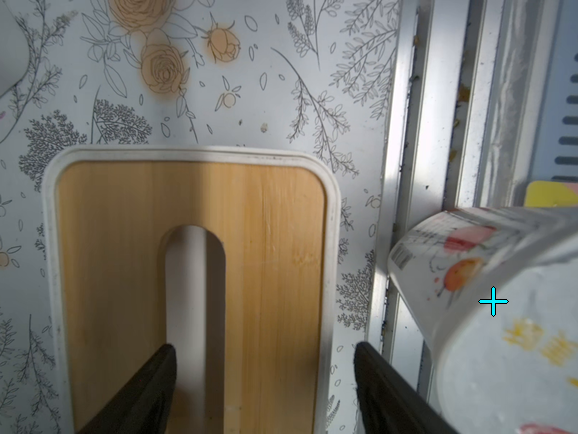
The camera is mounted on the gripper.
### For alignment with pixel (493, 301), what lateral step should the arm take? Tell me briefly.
Taken left-right from the claw, pixel (493, 301) is located 0.063 metres to the right.

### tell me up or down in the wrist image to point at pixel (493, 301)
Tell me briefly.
In the wrist camera frame, the gripper points at pixel (493, 301) by going up.

